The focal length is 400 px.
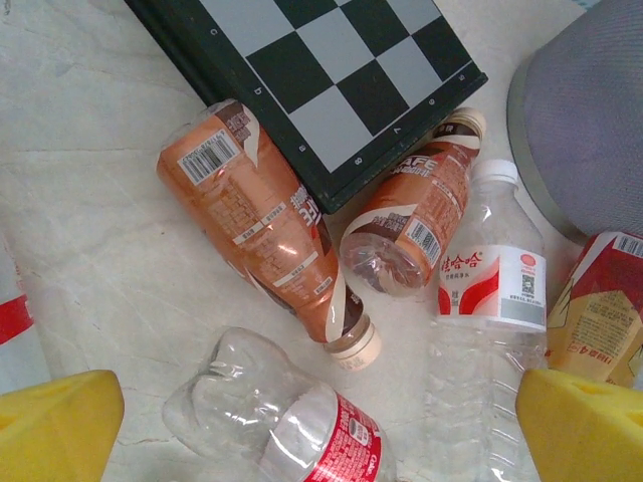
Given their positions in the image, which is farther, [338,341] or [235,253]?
[338,341]

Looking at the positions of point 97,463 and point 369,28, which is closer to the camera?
point 97,463

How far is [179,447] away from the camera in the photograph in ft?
0.690

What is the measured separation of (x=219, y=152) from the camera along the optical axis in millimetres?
180

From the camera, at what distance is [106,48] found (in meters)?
0.229

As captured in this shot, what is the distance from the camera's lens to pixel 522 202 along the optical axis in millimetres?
350

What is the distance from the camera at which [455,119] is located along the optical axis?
0.974 feet

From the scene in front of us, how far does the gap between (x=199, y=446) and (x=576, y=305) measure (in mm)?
277

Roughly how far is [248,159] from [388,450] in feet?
0.535

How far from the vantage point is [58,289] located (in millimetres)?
200

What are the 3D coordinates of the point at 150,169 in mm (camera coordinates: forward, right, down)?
(228, -96, -42)

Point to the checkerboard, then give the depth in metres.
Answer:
(332, 70), 0.241 metres

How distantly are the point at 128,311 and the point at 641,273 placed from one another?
1.161 ft

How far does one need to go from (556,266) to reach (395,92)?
0.735 feet

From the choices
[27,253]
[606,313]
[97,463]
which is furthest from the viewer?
[606,313]

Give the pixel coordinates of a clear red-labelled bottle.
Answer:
(301, 427)

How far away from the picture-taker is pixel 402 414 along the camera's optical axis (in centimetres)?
26.7

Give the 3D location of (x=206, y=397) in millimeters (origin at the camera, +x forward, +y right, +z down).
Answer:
(171, -48, 68)

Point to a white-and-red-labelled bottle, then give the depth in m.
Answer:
(490, 291), 0.243 m

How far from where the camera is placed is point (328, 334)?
22.2 centimetres
